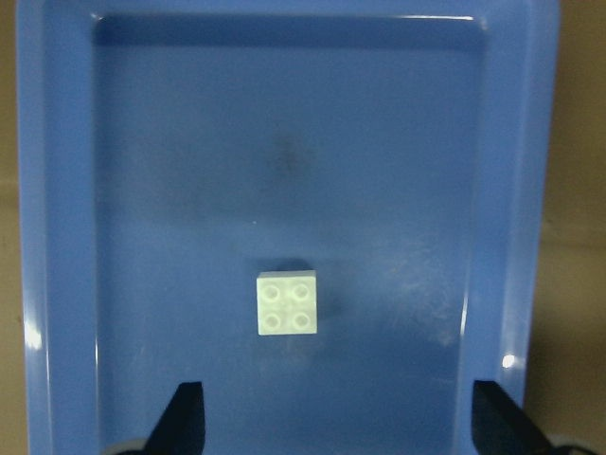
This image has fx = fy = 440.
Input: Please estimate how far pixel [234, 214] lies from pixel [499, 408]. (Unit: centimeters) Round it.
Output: 21
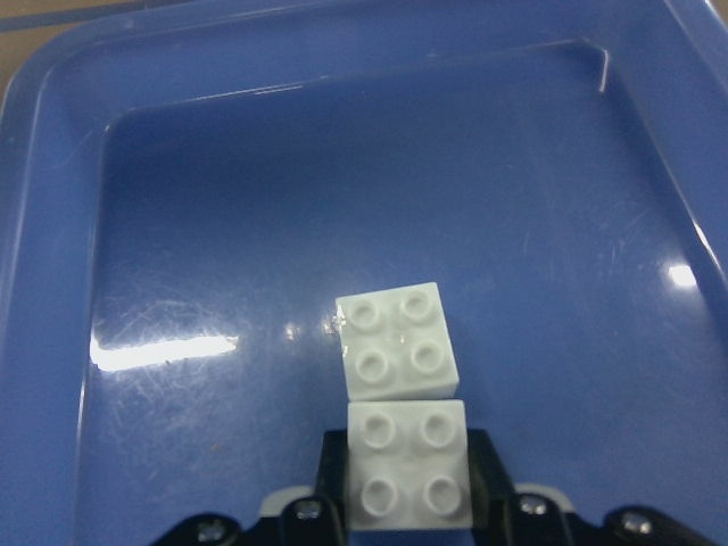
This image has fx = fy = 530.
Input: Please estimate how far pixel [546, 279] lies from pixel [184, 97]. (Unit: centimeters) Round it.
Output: 17
